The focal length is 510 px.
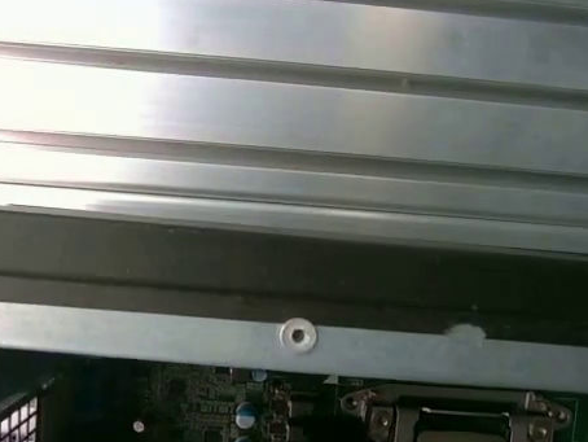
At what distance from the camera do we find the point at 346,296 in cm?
7.0

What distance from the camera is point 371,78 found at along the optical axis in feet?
0.821

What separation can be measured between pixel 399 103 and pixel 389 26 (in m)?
0.036

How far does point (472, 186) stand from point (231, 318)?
21.0 centimetres

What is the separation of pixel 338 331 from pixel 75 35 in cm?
22.8

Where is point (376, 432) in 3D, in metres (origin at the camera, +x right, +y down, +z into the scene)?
(0.036, 0.092, 0.217)

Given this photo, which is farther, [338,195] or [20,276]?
[338,195]

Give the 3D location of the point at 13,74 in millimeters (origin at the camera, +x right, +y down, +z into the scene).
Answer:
(-132, -69, 244)

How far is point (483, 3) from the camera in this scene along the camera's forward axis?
0.816 ft

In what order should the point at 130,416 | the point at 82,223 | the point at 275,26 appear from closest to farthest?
the point at 82,223
the point at 130,416
the point at 275,26

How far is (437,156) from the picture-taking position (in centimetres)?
25.2

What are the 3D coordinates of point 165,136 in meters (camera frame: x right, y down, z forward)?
(-0.062, -0.040, 0.249)

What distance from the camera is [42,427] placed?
0.608ft

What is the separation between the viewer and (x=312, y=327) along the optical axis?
0.229ft

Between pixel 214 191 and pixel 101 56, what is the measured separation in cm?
8.2

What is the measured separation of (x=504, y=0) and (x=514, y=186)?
0.294ft

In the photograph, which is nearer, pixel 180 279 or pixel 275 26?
pixel 180 279

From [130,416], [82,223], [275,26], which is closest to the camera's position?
[82,223]

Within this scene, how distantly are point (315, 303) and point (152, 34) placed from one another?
0.212 metres

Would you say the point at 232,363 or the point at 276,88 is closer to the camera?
the point at 232,363

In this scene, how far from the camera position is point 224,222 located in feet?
0.814

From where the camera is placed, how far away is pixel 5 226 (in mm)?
68

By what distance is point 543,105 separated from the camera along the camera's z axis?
251mm
